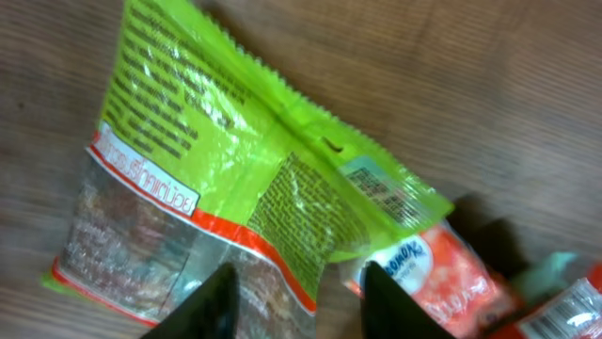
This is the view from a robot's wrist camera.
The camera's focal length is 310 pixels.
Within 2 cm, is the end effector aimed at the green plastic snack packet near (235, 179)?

No

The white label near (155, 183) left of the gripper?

Yes

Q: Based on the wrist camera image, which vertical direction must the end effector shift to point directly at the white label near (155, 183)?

Up

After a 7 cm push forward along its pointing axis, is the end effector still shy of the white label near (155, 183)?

No

